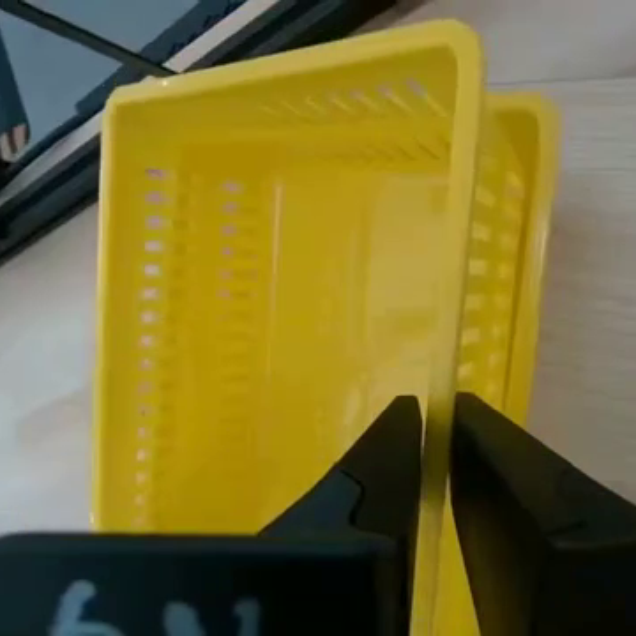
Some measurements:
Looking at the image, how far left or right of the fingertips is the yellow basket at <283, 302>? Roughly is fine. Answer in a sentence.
My estimate is 4 centimetres to the left.
